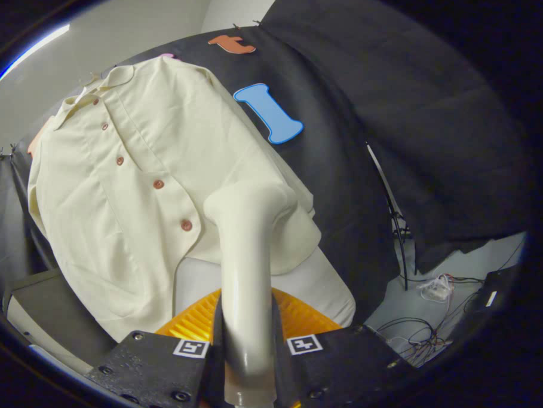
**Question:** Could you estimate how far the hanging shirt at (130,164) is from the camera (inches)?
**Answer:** 8.4 in

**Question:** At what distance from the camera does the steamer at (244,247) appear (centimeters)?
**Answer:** 13.1 cm

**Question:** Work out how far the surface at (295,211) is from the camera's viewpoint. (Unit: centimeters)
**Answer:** 23.7 cm

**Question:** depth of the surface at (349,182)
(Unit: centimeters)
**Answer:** 66.3 cm

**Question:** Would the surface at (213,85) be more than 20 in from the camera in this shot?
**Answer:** no

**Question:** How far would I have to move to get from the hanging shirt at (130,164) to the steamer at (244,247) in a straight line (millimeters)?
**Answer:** 215 mm

